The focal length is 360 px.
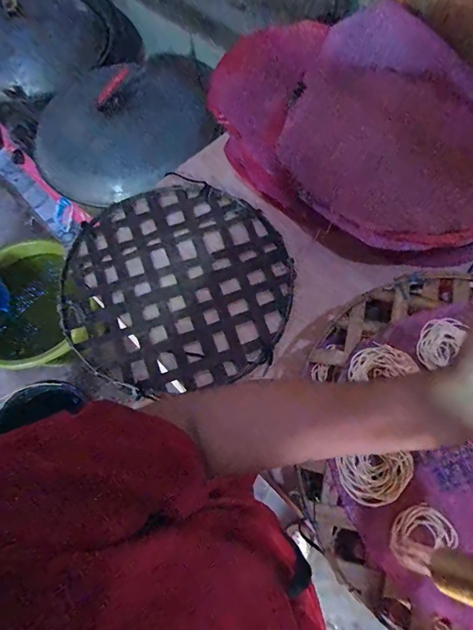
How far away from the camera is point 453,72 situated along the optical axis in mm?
716

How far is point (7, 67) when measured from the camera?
3.545 feet

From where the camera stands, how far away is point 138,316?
547 mm

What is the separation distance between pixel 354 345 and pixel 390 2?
0.69 m

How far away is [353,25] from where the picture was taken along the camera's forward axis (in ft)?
2.33

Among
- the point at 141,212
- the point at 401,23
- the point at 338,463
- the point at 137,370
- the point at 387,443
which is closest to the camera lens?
the point at 387,443

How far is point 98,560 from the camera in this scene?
0.36m

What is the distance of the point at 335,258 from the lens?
2.003 ft

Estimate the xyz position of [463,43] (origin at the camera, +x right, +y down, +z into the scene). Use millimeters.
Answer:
(429, -510, 696)

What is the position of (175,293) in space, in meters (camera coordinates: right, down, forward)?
(-0.095, -0.032, 0.567)

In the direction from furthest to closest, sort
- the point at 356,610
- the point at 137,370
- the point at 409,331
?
the point at 356,610
the point at 137,370
the point at 409,331

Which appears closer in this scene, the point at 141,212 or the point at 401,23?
the point at 141,212

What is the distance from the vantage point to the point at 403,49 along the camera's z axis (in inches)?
27.87

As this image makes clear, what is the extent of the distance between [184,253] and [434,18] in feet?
2.13

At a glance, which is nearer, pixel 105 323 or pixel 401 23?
pixel 105 323

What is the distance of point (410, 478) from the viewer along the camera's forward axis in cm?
35.6

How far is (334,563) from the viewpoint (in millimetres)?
342

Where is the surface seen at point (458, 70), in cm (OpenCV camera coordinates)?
(43.3, -47.5, 71.6)

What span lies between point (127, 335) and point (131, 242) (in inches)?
6.52

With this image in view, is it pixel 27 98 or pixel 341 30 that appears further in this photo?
pixel 27 98

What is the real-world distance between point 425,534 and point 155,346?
401mm

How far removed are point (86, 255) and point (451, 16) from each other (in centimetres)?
78.3

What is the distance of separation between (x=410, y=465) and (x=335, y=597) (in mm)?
1139
